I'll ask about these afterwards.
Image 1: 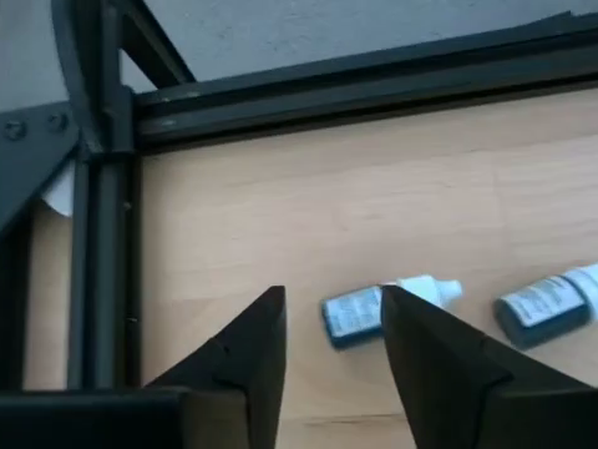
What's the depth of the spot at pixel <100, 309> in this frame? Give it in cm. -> about 15.7 cm
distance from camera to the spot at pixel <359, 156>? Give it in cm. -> about 17.0 cm
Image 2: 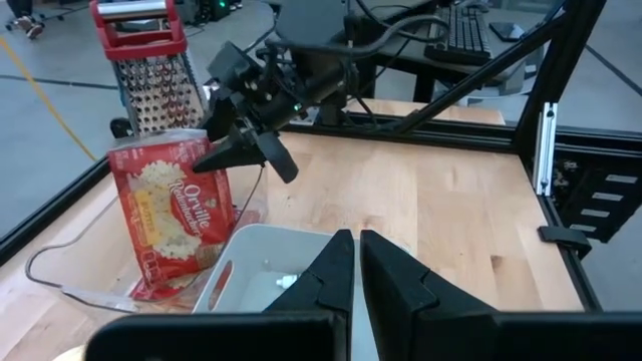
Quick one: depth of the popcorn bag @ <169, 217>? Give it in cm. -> about 34.6 cm
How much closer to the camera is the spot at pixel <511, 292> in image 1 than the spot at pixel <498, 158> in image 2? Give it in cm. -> 44.4 cm
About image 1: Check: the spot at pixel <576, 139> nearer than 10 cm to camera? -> no
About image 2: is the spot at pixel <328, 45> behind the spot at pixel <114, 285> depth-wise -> no
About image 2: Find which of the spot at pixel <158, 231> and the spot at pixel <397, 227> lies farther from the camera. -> the spot at pixel <397, 227>
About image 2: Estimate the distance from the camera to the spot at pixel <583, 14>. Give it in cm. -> about 43.5 cm
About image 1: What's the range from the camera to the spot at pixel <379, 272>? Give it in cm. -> about 15.8 cm
